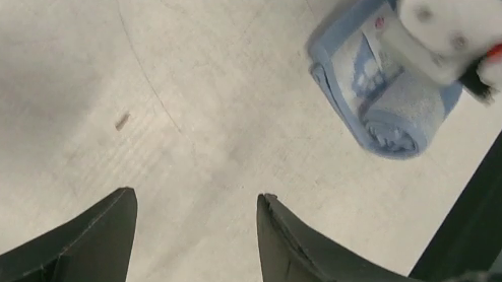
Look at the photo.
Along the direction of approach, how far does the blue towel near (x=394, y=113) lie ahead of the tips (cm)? 12.6 cm.
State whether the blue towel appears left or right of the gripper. Right.
